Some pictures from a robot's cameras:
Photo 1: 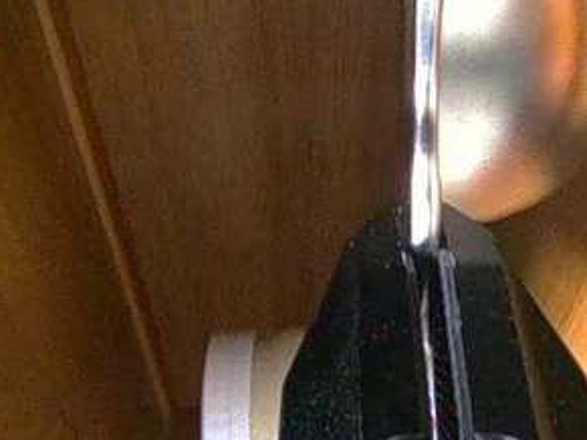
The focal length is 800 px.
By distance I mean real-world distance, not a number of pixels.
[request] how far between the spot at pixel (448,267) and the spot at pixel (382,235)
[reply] 0.4 inches
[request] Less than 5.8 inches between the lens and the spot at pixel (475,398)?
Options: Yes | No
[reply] Yes
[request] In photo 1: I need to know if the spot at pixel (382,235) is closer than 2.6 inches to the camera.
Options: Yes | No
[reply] No
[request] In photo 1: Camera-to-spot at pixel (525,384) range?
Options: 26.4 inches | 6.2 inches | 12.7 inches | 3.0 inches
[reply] 3.0 inches
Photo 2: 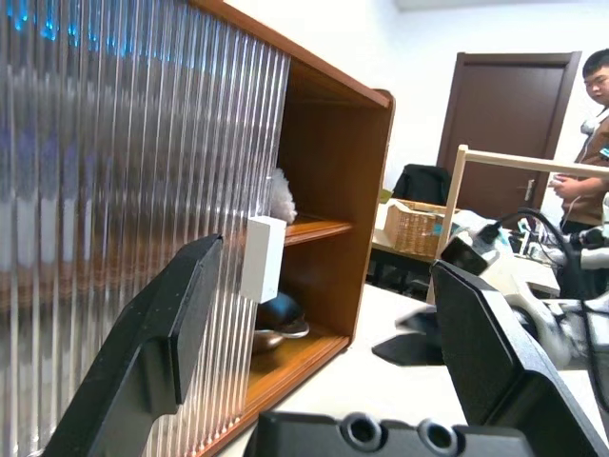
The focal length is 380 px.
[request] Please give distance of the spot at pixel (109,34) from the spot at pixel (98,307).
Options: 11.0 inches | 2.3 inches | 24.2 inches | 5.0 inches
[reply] 5.0 inches
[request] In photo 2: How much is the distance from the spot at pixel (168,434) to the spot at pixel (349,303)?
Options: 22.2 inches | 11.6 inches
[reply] 11.6 inches
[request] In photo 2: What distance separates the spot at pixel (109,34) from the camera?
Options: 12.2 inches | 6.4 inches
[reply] 6.4 inches
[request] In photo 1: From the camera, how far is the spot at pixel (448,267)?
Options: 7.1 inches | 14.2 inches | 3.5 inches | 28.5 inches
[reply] 3.5 inches
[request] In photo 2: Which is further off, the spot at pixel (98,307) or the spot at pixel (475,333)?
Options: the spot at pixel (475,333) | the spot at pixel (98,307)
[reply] the spot at pixel (98,307)
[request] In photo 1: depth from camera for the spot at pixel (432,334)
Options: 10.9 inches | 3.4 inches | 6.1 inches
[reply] 3.4 inches
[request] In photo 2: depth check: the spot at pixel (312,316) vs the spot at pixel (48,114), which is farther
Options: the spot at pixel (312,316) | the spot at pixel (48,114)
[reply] the spot at pixel (312,316)
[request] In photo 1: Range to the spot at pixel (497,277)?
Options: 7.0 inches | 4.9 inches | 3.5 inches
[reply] 3.5 inches
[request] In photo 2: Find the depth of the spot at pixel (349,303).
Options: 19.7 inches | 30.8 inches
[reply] 19.7 inches
